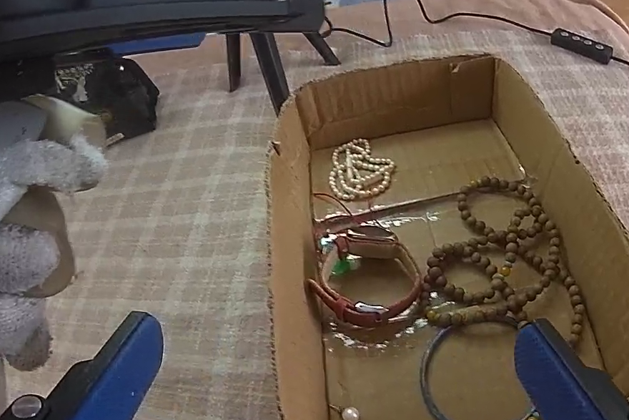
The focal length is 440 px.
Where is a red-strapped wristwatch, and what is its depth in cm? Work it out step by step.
Location: (368, 240)
Edge pixels: (333, 238), (398, 318)
Apparent size = √((398 - 333)² + (318 - 238)²) = 103 px
Real size ≈ 6.0 cm
Depth = focal length · real size / apparent size = 440 · 6.0 / 103 = 25.6 cm
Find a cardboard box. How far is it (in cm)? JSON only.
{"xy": [452, 120], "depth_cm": 34.4}
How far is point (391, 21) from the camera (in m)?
0.492
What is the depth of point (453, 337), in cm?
22.8
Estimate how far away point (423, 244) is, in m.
0.274
